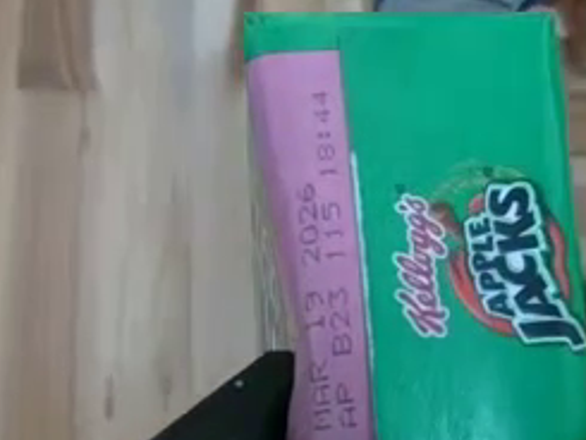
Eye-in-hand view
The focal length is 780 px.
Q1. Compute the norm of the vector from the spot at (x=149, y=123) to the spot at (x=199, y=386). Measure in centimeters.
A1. 13.7cm

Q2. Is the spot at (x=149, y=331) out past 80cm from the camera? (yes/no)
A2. no

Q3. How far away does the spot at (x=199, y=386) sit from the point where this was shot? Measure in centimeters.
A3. 37.0cm

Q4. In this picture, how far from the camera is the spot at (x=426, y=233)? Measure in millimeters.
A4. 90mm

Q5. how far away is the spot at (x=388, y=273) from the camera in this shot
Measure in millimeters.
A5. 89mm

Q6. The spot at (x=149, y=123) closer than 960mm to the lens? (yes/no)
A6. yes

